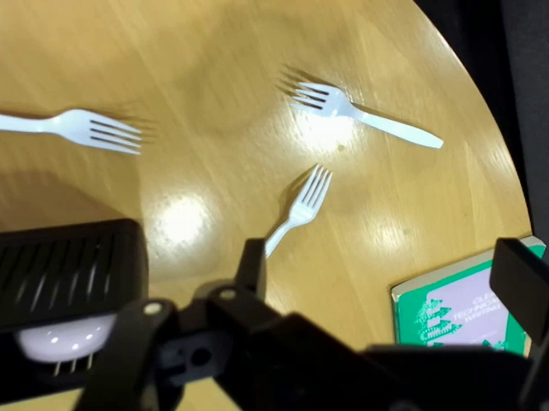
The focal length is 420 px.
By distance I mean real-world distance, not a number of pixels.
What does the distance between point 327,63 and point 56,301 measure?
0.238 m

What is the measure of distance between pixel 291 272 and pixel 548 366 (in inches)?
13.21

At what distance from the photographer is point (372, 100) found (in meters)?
0.332

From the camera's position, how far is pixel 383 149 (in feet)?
1.179

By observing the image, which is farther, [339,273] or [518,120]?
[518,120]

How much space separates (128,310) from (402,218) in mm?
341

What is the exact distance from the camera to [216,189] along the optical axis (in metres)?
0.340

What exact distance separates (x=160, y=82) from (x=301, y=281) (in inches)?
9.11

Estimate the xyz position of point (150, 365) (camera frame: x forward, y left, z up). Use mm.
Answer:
(91, 26, -34)

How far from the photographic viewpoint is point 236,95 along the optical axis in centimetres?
30.2

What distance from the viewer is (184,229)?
13.88 inches

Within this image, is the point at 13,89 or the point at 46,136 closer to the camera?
the point at 13,89

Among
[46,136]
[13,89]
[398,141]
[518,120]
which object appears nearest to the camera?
[13,89]

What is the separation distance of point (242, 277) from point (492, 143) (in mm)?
351

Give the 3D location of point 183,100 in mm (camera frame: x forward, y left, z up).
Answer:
(296, 62, 73)

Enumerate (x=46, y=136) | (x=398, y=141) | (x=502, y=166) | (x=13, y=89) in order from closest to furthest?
1. (x=13, y=89)
2. (x=46, y=136)
3. (x=398, y=141)
4. (x=502, y=166)

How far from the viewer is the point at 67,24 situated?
0.256 m

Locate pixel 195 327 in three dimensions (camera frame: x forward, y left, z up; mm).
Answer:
(112, 21, -32)

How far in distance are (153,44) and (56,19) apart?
5.4cm

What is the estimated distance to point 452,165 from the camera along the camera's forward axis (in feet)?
1.283

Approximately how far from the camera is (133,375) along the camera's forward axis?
0.087m

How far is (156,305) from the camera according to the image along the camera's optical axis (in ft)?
0.361
